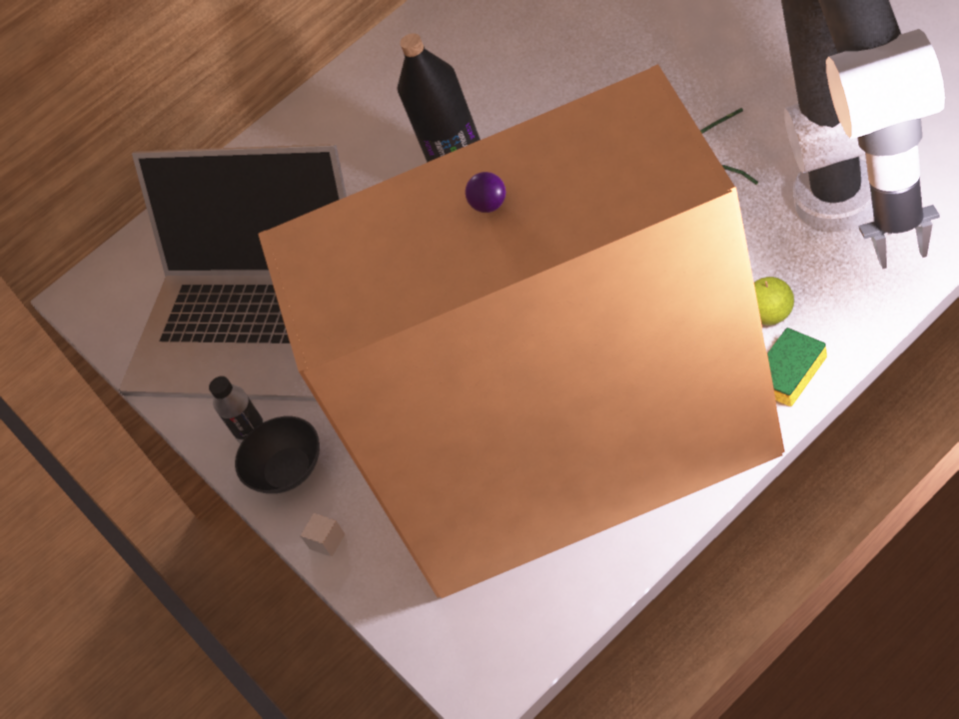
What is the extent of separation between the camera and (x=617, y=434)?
5.662 feet

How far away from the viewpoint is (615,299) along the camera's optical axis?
154.8 cm

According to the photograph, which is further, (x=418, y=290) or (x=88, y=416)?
(x=88, y=416)

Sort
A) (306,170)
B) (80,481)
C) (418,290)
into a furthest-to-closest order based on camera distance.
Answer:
(80,481)
(306,170)
(418,290)

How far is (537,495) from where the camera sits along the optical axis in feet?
5.801

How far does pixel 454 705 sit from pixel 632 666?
0.798 metres

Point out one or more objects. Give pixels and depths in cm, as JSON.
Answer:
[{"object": "cube", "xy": [323, 534], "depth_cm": 193.3}, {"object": "bowl", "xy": [278, 454], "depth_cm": 207.5}]

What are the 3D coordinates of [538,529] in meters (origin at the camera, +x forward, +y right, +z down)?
(1.822, 0.074, 0.211)

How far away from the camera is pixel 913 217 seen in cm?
166.6

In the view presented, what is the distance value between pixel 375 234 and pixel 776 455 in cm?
61.7

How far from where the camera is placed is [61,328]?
2.353 meters

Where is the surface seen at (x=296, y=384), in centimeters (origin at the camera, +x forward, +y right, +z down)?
(213.3, -26.6, 3.7)

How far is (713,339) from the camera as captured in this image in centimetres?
164.7

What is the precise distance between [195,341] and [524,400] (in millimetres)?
782

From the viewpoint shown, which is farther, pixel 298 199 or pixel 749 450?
pixel 298 199

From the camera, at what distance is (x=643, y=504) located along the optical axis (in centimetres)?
185.0

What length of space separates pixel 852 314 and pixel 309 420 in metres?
0.769

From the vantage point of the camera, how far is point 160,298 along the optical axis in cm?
231.6
